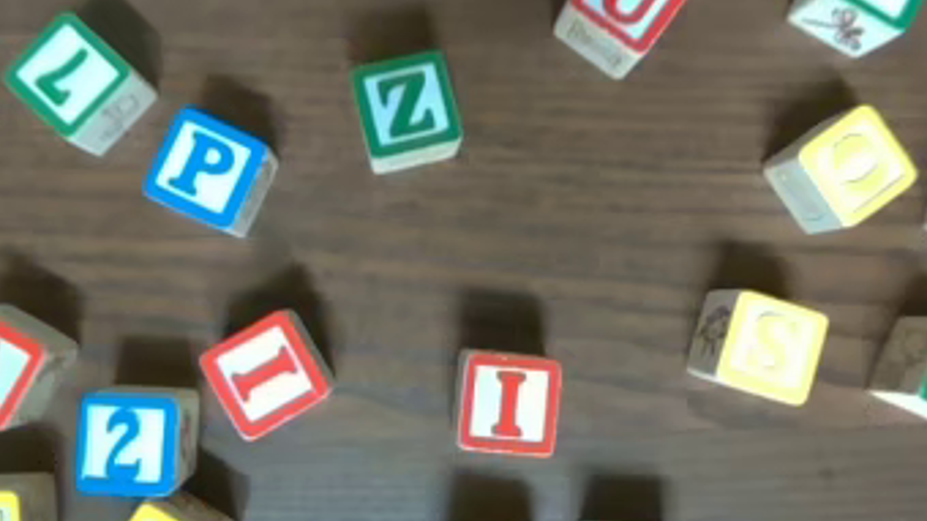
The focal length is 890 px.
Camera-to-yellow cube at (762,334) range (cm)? approximately 28.0 cm
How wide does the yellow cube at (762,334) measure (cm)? approximately 3.8 cm
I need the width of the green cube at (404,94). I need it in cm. approximately 3.0 cm
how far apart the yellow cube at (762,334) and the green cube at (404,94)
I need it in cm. approximately 13.5 cm
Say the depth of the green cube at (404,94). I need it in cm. approximately 27.7 cm
